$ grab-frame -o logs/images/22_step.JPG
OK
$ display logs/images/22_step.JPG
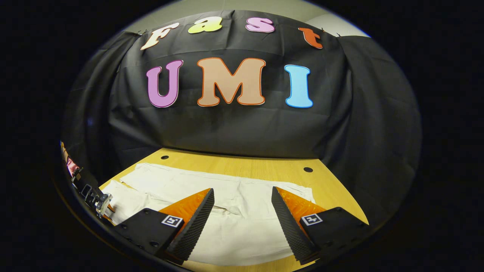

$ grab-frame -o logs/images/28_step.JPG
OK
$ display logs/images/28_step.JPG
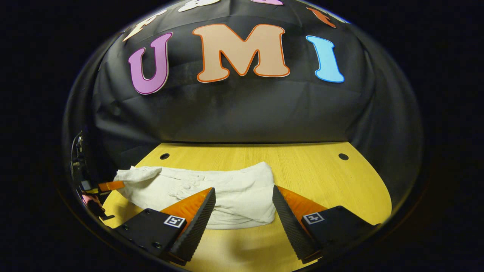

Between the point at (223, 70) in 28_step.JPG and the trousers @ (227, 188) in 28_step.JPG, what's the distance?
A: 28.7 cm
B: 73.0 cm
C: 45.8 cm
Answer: C
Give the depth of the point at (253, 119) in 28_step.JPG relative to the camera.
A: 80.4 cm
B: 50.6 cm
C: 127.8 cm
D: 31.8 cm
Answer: B
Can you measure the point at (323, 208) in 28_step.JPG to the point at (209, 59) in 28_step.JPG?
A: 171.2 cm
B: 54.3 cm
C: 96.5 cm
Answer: B
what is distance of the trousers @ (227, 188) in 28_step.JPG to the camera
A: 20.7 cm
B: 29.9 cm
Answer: B
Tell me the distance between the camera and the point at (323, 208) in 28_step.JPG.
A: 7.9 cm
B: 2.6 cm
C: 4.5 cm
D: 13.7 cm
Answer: A
